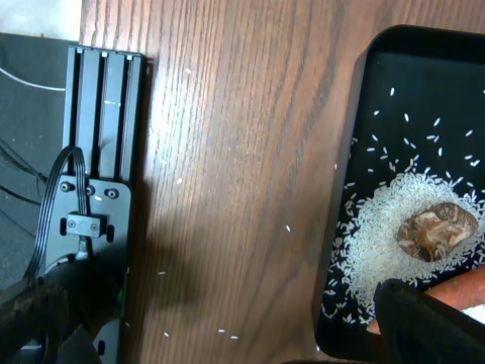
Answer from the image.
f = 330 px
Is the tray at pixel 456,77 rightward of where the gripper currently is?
Yes
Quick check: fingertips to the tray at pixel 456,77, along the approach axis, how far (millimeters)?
210 millimeters
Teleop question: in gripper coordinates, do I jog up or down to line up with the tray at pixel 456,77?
Up
